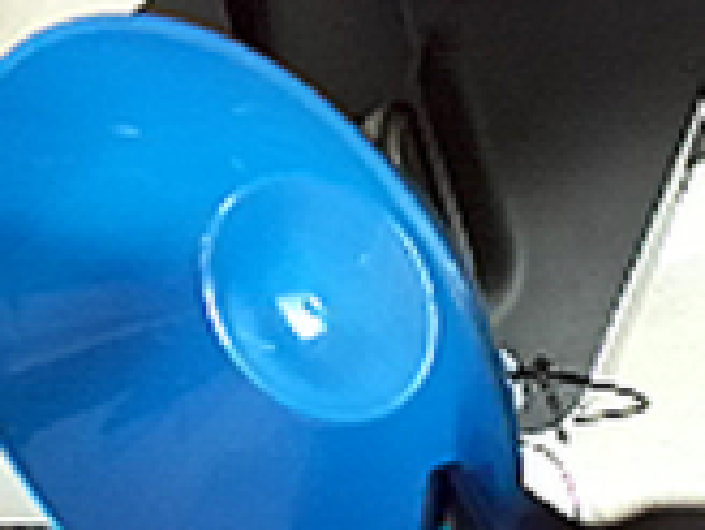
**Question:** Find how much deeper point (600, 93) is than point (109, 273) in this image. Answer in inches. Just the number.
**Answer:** 6.3

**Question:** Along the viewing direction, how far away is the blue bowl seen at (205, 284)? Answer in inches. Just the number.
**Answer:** 8.0

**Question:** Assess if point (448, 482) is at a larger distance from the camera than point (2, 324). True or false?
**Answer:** false

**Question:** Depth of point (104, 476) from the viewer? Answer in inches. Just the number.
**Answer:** 7.4

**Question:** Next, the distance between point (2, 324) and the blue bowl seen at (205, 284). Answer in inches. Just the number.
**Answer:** 2.6

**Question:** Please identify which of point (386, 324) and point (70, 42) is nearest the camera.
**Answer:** point (70, 42)

